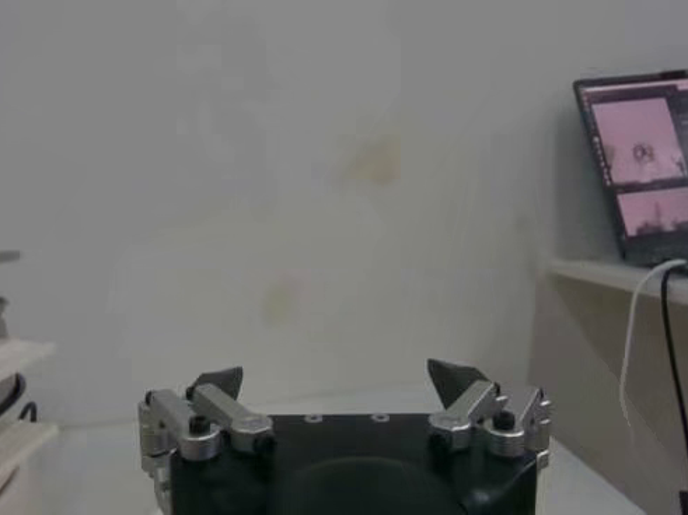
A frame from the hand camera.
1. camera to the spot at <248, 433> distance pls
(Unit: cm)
14.4 cm.
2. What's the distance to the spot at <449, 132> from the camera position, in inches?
I'd say 26.7 in.
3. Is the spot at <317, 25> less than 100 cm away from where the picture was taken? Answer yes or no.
yes
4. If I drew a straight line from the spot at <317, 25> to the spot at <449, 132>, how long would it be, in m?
roughly 0.235 m
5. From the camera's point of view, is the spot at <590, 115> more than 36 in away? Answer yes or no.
no
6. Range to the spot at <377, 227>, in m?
0.667 m or so.
